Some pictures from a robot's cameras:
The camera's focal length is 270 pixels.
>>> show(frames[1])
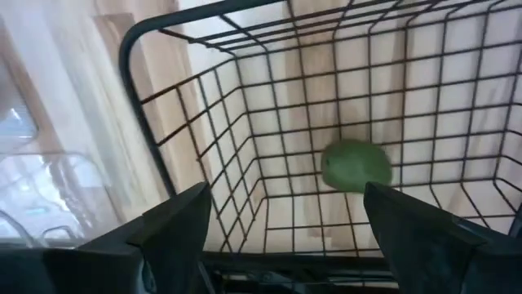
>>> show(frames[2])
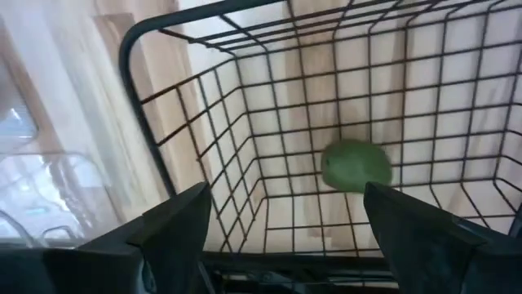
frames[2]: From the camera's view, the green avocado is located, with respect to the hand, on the right.
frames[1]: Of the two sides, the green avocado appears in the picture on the right.
